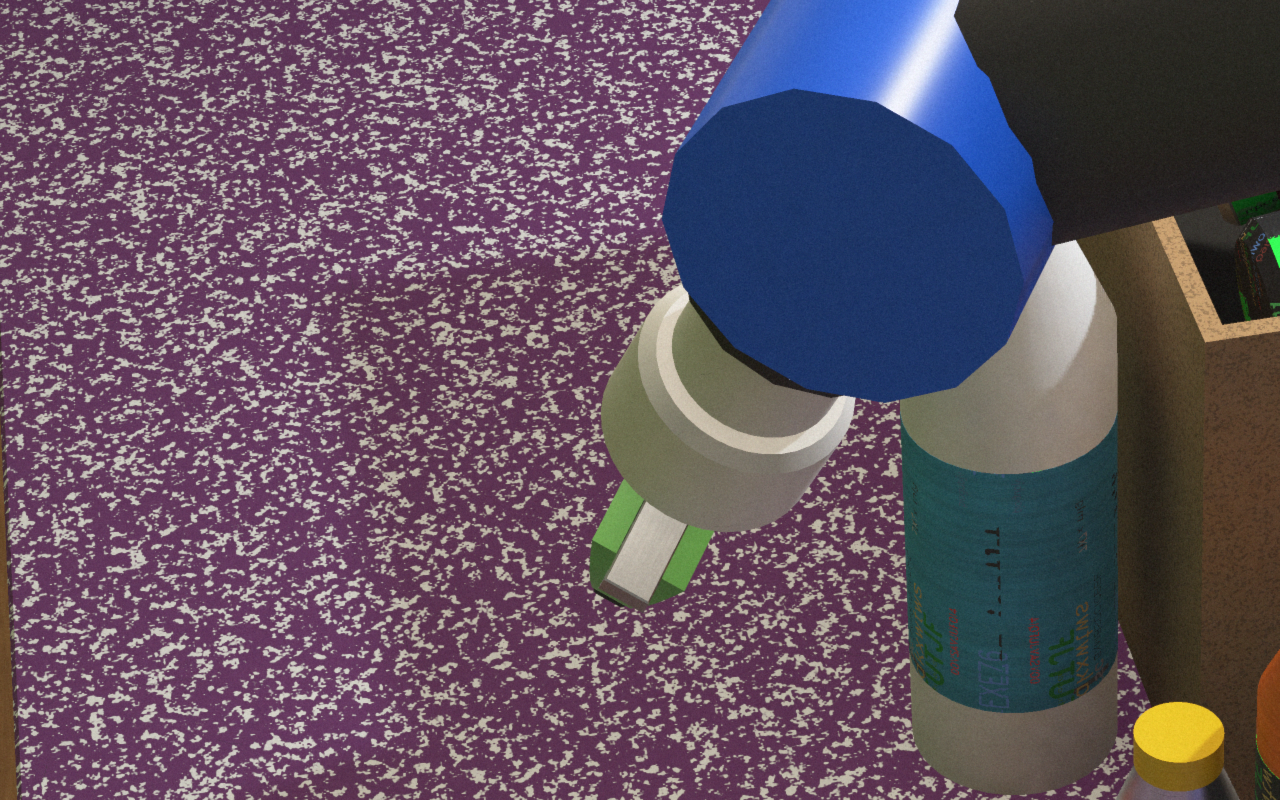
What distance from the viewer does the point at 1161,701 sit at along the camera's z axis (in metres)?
1.668

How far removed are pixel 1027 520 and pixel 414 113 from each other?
54.0 cm

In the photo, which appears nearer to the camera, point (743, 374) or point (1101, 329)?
point (743, 374)

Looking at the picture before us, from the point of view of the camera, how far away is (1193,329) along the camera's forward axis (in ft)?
4.974

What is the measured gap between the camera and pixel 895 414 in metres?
1.838

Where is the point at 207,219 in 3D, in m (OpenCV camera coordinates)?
(-0.188, -0.079, 1.978)

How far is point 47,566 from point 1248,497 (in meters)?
0.509

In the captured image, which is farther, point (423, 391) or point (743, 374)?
point (423, 391)

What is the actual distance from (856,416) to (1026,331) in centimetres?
30.6

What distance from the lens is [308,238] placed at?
1.962 meters

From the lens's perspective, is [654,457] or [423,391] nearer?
[654,457]

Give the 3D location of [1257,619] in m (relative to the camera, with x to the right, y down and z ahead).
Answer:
(0.214, 0.076, 1.579)

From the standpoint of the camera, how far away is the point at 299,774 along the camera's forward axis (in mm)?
1690

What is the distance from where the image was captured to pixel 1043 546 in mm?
1585

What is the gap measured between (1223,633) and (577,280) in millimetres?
434

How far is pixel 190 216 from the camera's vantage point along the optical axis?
1.980m

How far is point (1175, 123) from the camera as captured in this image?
3.585ft
